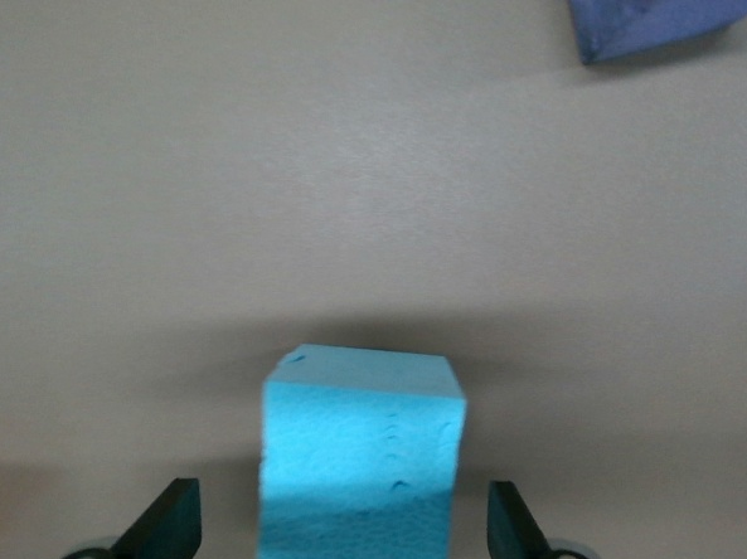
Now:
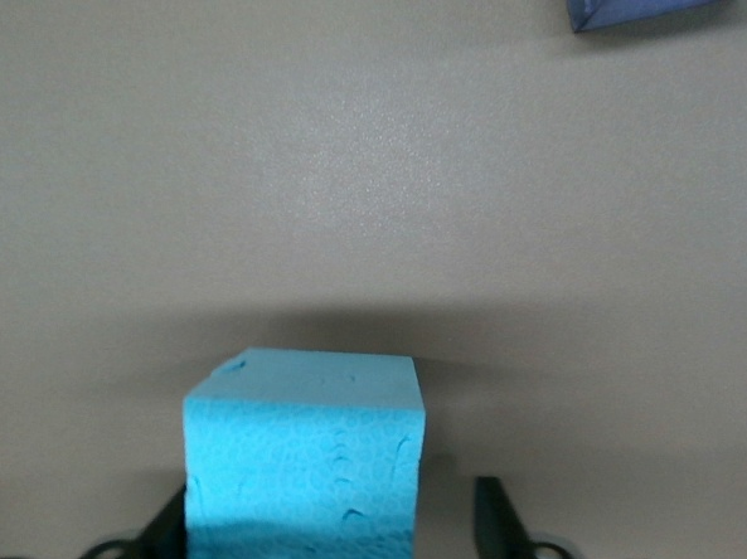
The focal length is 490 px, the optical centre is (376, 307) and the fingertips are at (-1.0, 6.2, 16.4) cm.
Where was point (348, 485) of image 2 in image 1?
[397, 460]
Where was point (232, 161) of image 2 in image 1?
[285, 187]
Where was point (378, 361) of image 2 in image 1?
[418, 359]
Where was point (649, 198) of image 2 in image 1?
[654, 207]
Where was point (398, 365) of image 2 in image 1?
[435, 362]
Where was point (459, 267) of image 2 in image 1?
[486, 273]
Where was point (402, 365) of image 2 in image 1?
[439, 362]
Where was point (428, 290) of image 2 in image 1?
[460, 295]
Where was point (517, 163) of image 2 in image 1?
[535, 180]
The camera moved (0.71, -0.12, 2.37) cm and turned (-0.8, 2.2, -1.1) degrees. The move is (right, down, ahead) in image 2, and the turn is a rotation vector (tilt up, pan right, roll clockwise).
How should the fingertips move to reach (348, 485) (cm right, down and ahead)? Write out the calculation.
Match in image 1: (397, 460)
Lens distortion: small
With the camera's turn undone = (397, 460) rotated by (0.8, -2.2, 1.1) degrees = (375, 453)
Parallax in y = 453 - 485 = -32 px
Pixels from centre = 453 - 307 = 146 px
Depth = (focal length · move down - pixels from centre · move ahead) / parallax = (490 · (-0.12) - 146 · 2.37) / (-32) = (-58.8 - 346.02) / (-32) = -404.82 / (-32) = 12.7 cm
Right of the camera = (x - centre x) · depth / focal length = (348 - 376) · 12.7 / 490 = -0.7 cm
Down from the camera = (y - centre y) · depth / focal length = (485 - 307) · 12.7 / 490 = 4.6 cm
Offset = (right, down, depth) - fingertips = (-0.7, 4.6, 12.7) - (-1.0, 6.2, 16.4) = (0.3, -1.6, -3.7) cm
Between the fingers? no
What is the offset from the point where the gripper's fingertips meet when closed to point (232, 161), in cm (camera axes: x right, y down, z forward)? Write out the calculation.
Match in image 1: (285, 187)
Lens distortion: small
With the camera's turn undone = (285, 187) rotated by (0.8, -2.2, 1.1) degrees = (267, 177)
Parallax in x = 267 - 232 = 35 px
Pixels from centre = 267 - 376 = -109 px
Depth = (focal length · move right - pixels from centre · move ahead) / parallax = (490 · 0.71 - (-109) · 2.37) / 35 = (347.9 - (-258.33)) / 35 = 606.23 / 35 = 17.3 cm
Right of the camera = (x - centre x) · depth / focal length = (232 - 376) · 17.3 / 490 = -5.1 cm
Down from the camera = (y - centre y) · depth / focal length = (161 - 307) · 17.3 / 490 = -5.2 cm
Offset = (right, down, depth) - fingertips = (-5.1, -5.2, 17.3) - (-1.0, 6.2, 16.4) = (-4.1, -11.4, 0.9) cm
Between the fingers? no
